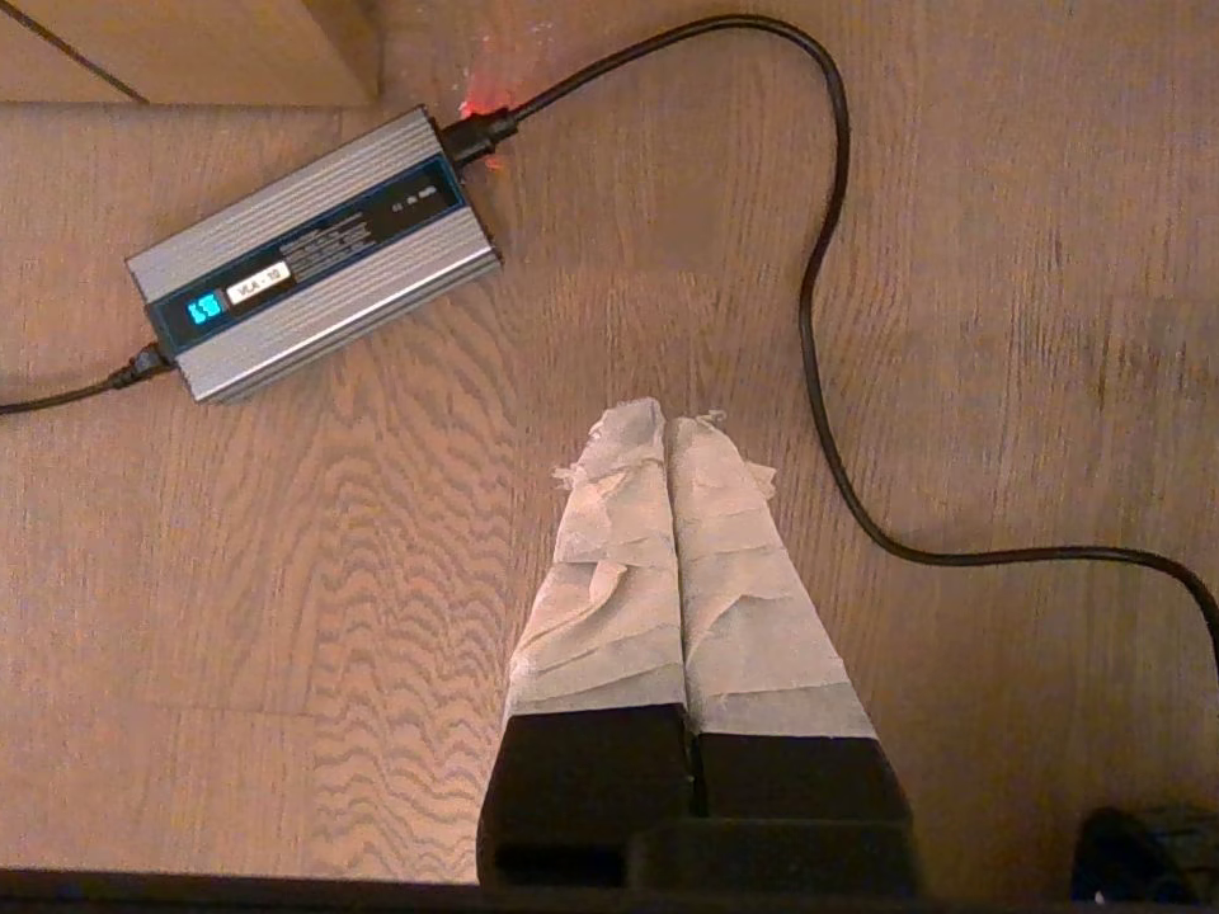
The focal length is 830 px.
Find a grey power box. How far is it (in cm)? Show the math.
Location: (353, 239)
Edge pixels: (159, 337), (460, 186)
Size in pixels = sqrt((460 - 159)^2 + (337 - 186)^2) = 337 px
True size ≈ 21.8 cm
Depth = focal length * true size / size in pixels = 830 * 21.8 / 337 = 53.7 cm
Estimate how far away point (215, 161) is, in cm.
58.2
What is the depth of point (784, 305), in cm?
57.4
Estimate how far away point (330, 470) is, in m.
0.59
